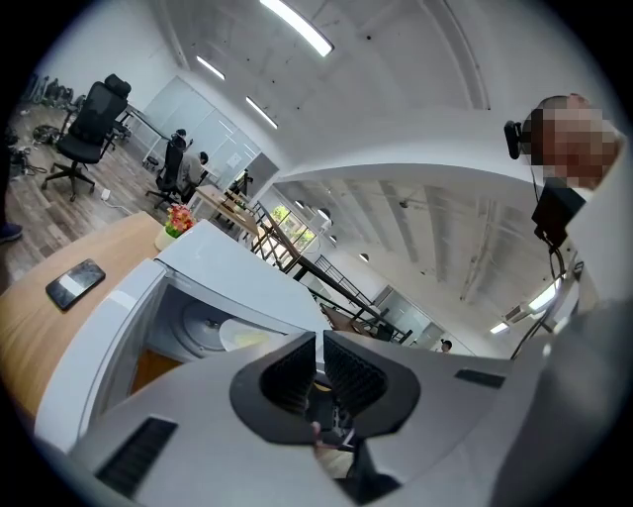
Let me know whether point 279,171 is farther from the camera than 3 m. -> Yep
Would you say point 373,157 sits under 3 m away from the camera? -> Yep
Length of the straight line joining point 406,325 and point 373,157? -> 6.36 m
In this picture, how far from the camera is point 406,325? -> 5.36 m
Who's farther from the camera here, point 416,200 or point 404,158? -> Point 416,200
